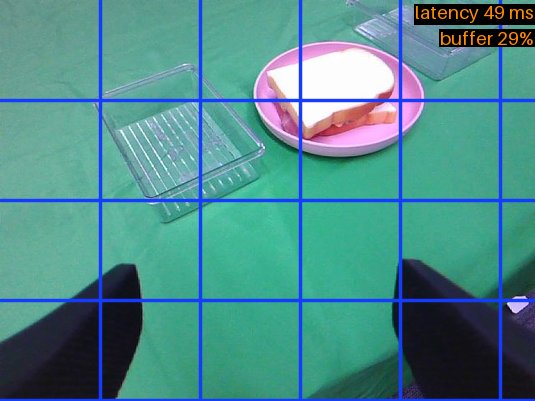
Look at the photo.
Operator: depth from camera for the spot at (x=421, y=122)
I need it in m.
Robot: 0.521 m
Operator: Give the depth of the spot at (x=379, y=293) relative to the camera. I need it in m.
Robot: 0.377 m
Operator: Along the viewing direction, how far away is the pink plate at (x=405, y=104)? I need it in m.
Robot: 0.525 m
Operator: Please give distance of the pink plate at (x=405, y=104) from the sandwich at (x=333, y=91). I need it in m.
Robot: 0.102 m
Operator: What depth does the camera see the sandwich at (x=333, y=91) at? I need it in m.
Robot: 0.491 m
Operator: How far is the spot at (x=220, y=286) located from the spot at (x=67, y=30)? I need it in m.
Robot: 0.553 m
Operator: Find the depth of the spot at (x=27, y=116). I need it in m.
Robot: 0.558 m
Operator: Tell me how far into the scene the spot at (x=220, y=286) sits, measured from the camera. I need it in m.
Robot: 0.387 m
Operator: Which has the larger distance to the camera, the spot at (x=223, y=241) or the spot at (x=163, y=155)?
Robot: the spot at (x=163, y=155)
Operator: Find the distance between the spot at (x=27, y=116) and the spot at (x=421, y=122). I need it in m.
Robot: 0.517 m
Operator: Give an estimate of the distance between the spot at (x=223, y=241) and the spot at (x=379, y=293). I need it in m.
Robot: 0.158 m
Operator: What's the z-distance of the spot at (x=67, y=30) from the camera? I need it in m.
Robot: 0.699 m
